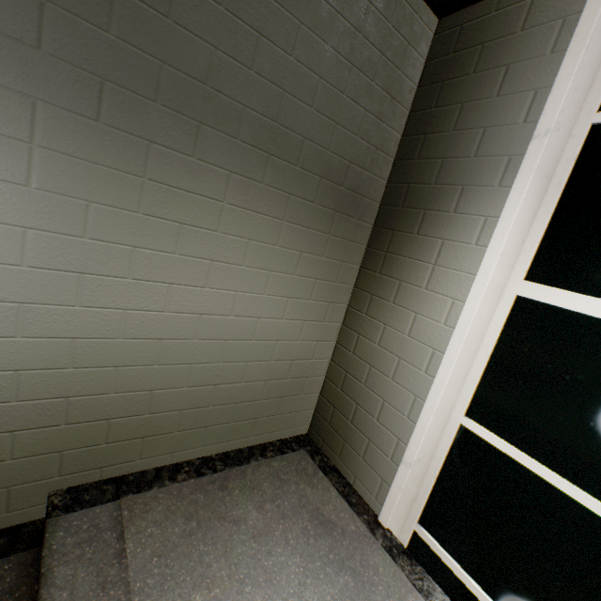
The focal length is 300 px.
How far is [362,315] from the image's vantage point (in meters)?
2.37

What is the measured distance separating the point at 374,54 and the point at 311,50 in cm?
49

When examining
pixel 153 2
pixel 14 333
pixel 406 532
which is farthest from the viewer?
pixel 406 532

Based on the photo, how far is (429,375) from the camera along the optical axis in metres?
1.90

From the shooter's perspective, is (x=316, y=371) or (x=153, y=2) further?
(x=316, y=371)

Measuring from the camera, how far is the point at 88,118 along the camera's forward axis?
1254 millimetres

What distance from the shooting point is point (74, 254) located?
1.38 meters

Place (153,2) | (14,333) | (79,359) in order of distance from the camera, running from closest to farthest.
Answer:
(153,2), (14,333), (79,359)

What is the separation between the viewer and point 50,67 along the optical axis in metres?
1.15

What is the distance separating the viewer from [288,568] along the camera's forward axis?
1.61m

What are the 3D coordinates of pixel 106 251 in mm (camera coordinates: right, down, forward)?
(-930, -236, 1440)

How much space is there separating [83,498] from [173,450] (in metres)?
0.51

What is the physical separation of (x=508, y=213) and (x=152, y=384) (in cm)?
222

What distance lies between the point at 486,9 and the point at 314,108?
122 centimetres

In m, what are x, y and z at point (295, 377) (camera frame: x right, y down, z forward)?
(-0.04, 0.62, 2.44)

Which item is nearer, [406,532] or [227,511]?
[227,511]

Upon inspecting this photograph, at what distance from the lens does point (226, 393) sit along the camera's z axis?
6.93ft

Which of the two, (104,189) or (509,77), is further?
(509,77)

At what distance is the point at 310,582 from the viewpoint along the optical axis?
1.58 m

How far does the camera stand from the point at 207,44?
140cm

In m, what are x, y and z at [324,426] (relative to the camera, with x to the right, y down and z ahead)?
(0.21, 1.09, 2.59)

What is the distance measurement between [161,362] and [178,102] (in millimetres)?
1363

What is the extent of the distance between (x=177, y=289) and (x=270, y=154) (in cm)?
94
